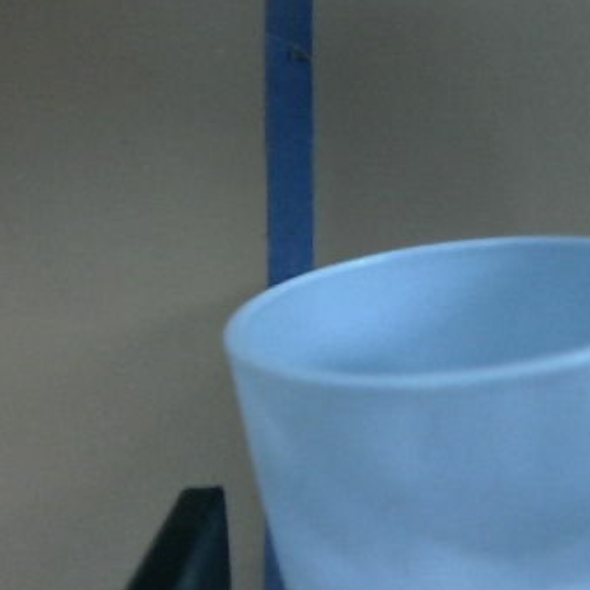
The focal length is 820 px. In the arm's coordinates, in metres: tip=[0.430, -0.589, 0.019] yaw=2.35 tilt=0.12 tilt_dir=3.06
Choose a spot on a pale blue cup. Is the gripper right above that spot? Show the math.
Pale blue cup: pixel (478, 436)
Where the gripper would land: (470, 502)
Offset right in the image ~ -0.002 m
Offset up in the image ~ 0.020 m
Image right, in the arm's axes = (cos(yaw), sin(yaw)) = (cos(2.35), sin(2.35)) = (-0.703, 0.711)
Image up, in the arm's axes = (-sin(yaw), cos(yaw)) = (-0.711, -0.703)
Move = offset right * image right + offset up * image up = -0.002 * (-0.703, 0.711) + 0.020 * (-0.711, -0.703) = (-0.013, -0.015) m
Target = tip + move = (0.430, -0.589) + (-0.013, -0.015) = (0.417, -0.604) m
Length of the move = sqrt((-0.013)**2 + (-0.015)**2) = 0.01985 m
Lined up (within 0.02 m)? 0.01985 < 0.02, so yes
